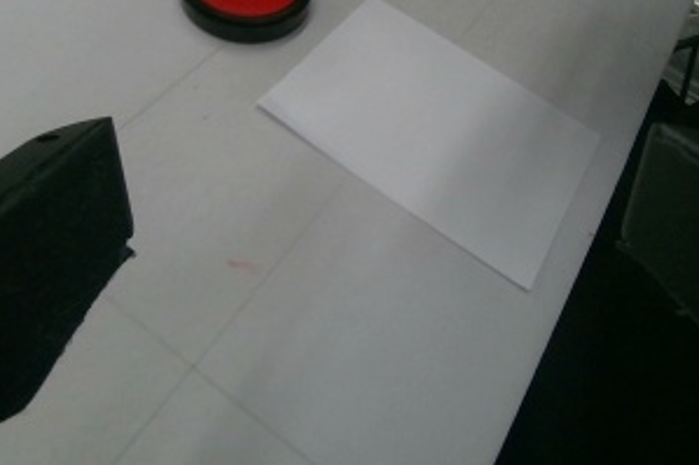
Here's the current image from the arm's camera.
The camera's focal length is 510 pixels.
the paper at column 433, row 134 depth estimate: 0.25 metres
